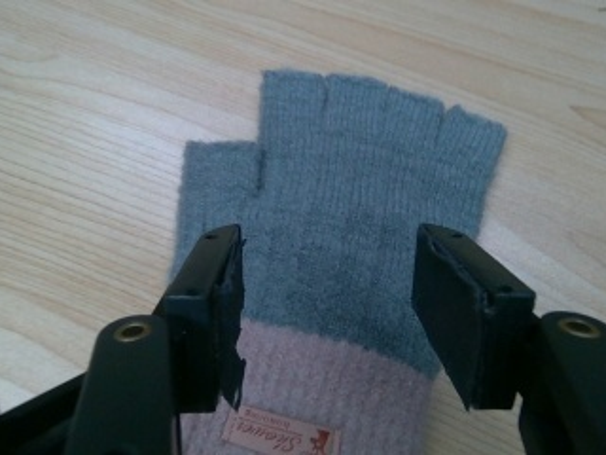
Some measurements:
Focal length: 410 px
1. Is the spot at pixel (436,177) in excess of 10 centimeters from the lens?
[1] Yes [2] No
1
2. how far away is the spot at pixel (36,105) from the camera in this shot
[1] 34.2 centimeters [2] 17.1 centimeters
2
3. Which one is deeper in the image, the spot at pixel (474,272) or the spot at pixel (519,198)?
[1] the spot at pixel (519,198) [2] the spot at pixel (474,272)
1
